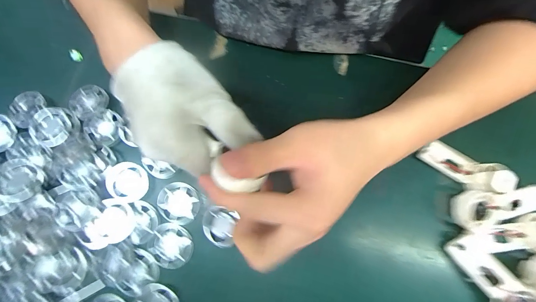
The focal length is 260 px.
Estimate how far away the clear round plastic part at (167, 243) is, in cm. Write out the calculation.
Endpoints: (146, 245), (194, 245)
Real size ≈ 4.6 cm
Apparent size = 194 - 146 = 48 px
Distance from the camera = focal length × real size / apparent size = 260 × 4.6 / 48 = 24.9 cm
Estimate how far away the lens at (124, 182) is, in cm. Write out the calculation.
Endpoints: (105, 182), (149, 182)
Real size ≈ 4.6 cm
Apparent size = 149 - 105 = 44 px
Distance from the camera = focal length × real size / apparent size = 260 × 4.6 / 44 = 27.2 cm
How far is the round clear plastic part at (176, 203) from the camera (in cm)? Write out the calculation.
Endpoints: (156, 203), (200, 203)
Real size ≈ 4.5 cm
Apparent size = 200 - 156 = 44 px
Distance from the camera = focal length × real size / apparent size = 260 × 4.5 / 44 = 26.6 cm
